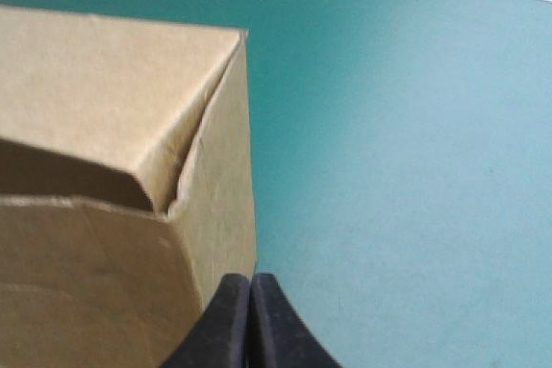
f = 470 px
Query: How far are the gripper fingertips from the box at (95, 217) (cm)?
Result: 6.0 centimeters.
